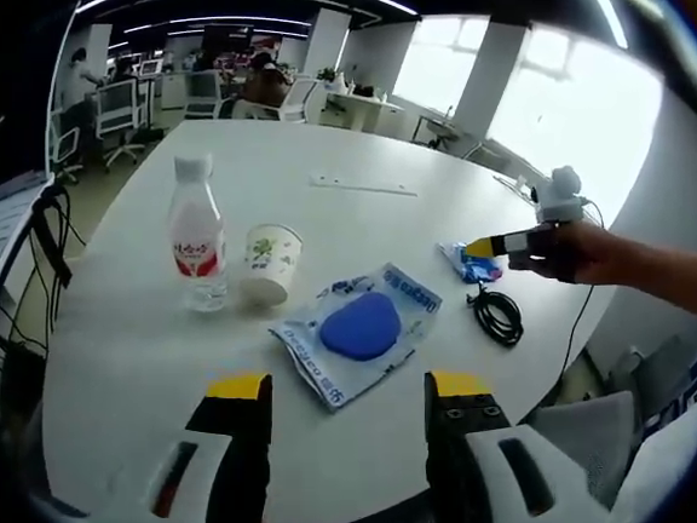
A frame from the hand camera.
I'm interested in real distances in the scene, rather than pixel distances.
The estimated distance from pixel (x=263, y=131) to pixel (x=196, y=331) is 77 centimetres.
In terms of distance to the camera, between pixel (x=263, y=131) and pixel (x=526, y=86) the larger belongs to pixel (x=526, y=86).
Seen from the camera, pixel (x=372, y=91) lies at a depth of 314 centimetres.
